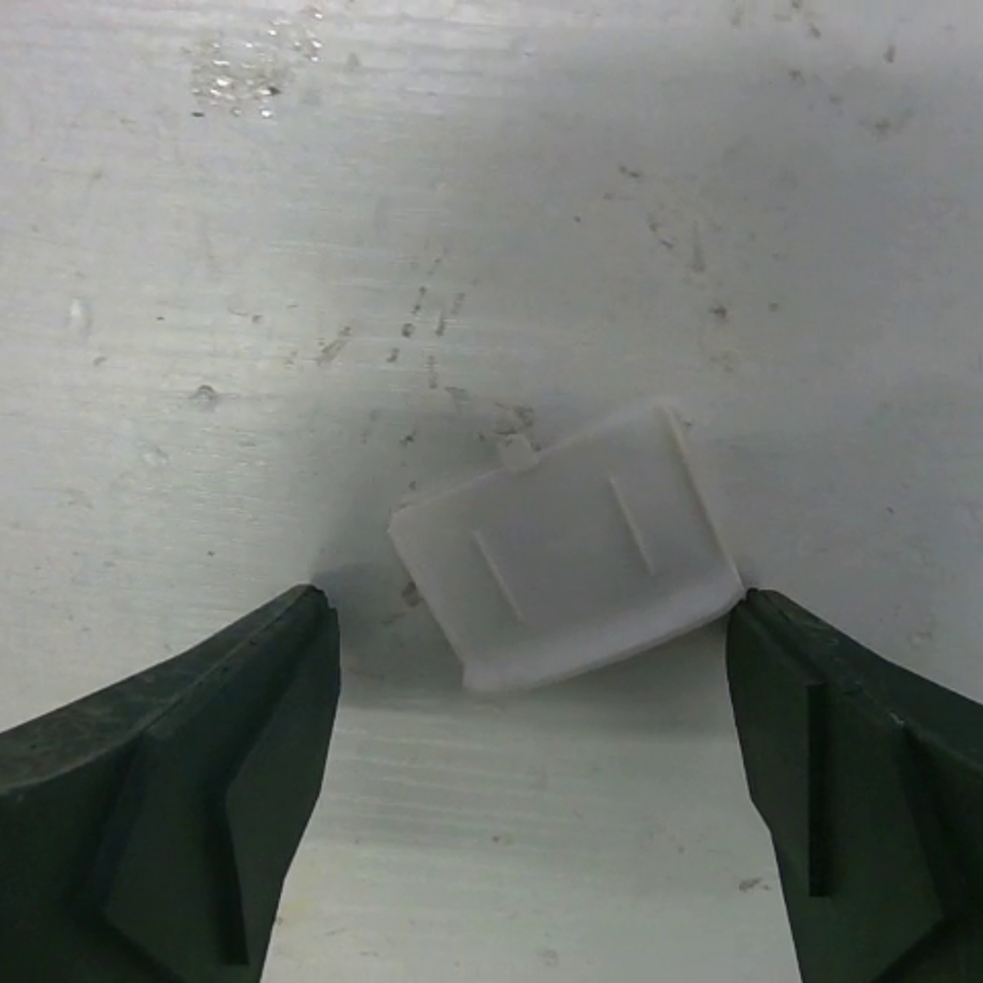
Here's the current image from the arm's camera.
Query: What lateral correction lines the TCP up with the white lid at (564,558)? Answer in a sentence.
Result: In the left-right direction, the white lid at (564,558) is displaced from the claw by 0.2 inches right.
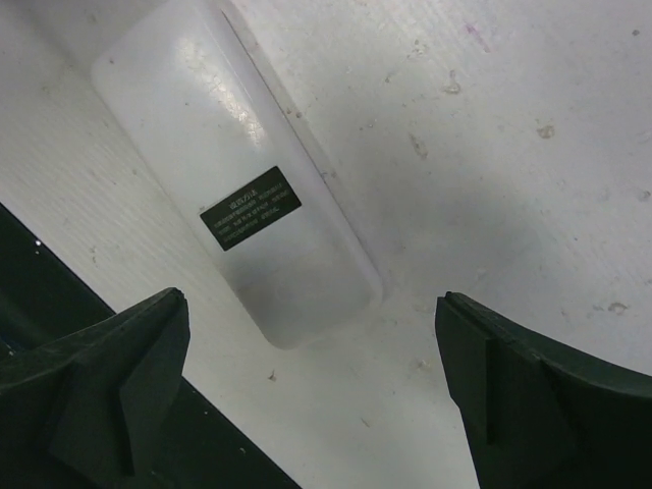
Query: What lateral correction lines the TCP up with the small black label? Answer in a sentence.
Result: In the left-right direction, the small black label is displaced from the claw by 0.7 inches left.
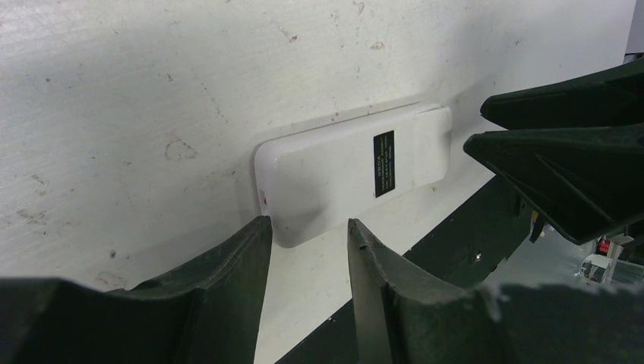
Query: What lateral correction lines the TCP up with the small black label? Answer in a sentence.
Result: In the left-right direction, the small black label is displaced from the claw by 1.6 inches right.
